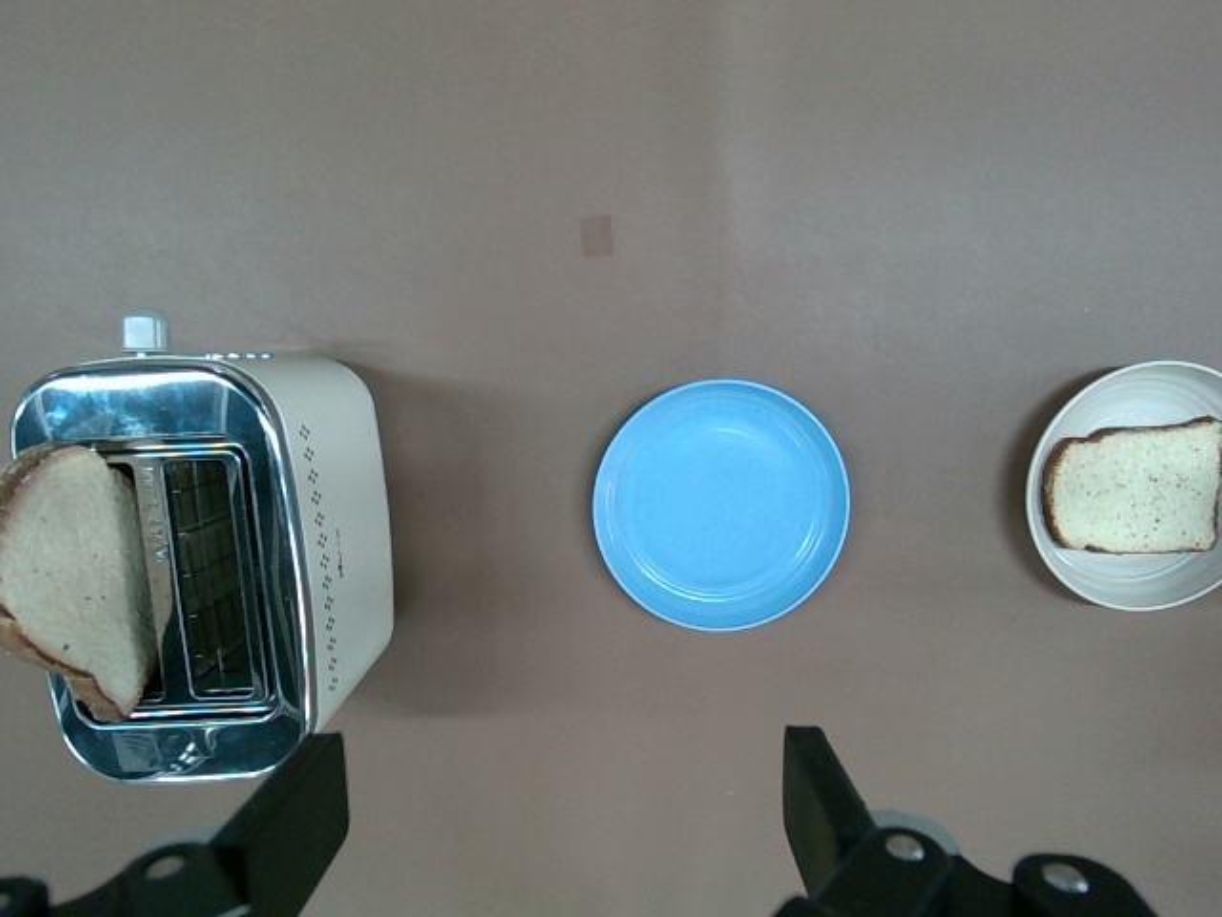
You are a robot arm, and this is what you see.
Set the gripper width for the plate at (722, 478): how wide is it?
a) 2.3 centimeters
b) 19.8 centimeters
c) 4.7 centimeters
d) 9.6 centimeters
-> b
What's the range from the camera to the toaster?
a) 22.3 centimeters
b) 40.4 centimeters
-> b
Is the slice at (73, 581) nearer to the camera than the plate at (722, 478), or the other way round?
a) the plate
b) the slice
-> b
